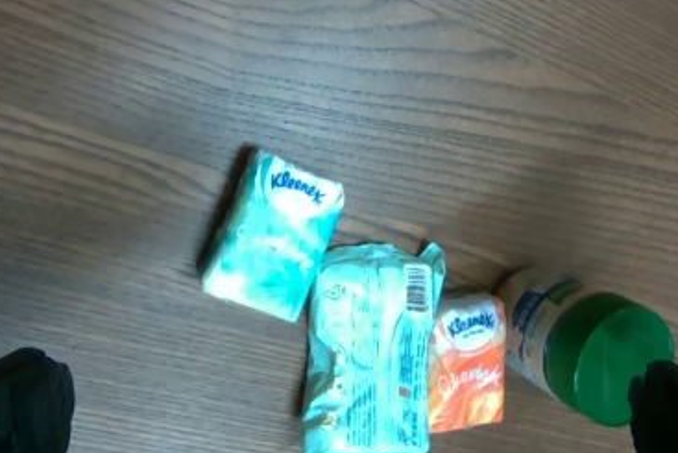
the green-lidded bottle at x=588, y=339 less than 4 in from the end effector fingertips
no

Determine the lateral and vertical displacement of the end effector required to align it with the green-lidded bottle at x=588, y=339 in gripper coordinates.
4.8 in right and 5.3 in down

